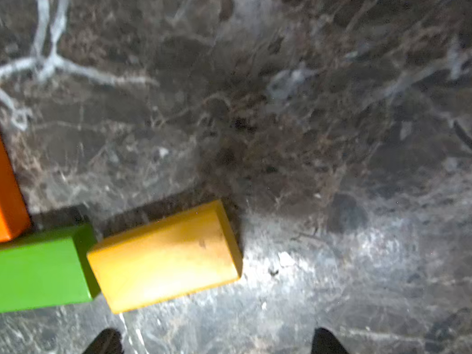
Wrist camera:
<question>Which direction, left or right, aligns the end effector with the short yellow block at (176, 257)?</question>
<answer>left</answer>
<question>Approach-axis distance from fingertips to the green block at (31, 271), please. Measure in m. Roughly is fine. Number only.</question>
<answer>0.04</answer>
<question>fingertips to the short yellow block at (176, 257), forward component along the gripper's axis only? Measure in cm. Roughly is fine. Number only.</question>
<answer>3</answer>
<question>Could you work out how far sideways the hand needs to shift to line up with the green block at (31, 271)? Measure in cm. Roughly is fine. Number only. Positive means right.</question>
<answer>-8</answer>
